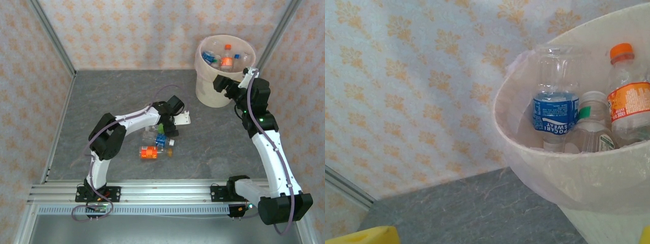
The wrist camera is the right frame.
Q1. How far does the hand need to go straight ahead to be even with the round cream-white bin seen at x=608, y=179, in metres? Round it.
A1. 0.08 m

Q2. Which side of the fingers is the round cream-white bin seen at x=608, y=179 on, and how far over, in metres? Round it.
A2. 0.07 m to the right

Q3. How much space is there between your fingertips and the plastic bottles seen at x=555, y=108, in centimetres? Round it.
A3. 26 cm

